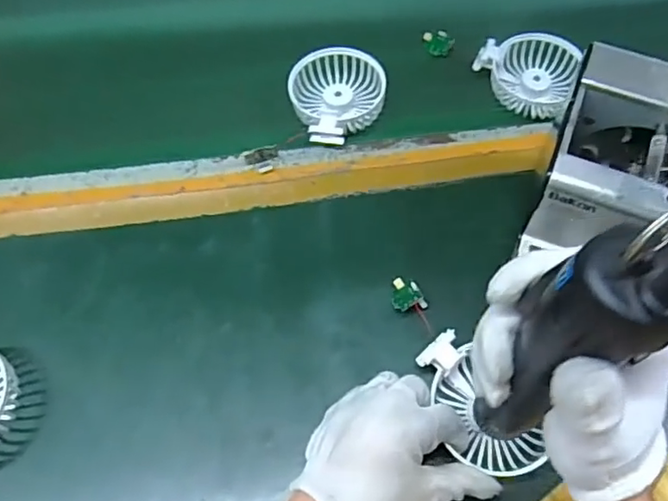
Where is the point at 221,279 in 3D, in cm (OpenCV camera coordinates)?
(-9.0, 2.3, 48.1)

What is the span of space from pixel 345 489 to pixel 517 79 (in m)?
0.398

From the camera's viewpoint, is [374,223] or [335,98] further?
[335,98]

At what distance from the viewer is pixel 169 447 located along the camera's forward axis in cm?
43.0

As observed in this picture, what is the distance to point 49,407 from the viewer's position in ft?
1.490

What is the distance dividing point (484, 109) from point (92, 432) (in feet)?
1.396

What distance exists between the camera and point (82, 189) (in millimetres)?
523

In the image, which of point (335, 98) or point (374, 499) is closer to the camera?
point (374, 499)

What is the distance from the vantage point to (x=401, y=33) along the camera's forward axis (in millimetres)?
600

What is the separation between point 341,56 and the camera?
0.549m

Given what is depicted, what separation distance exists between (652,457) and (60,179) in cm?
50.0

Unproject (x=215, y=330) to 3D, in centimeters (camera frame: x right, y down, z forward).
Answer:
(-9.1, 6.2, 46.5)

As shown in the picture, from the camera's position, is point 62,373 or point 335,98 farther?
point 335,98

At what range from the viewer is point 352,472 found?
0.345 metres

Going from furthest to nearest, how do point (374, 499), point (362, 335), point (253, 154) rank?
point (253, 154)
point (362, 335)
point (374, 499)

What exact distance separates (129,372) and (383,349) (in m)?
0.192

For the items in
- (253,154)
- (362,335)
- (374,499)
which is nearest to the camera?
(374,499)

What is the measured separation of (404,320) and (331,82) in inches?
9.63

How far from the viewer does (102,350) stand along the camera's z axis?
1.523ft

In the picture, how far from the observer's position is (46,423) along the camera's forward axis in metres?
0.450

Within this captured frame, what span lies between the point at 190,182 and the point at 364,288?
0.600ft

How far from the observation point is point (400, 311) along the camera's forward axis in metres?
0.442

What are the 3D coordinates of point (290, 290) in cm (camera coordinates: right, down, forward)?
(-3.4, 3.2, 47.3)
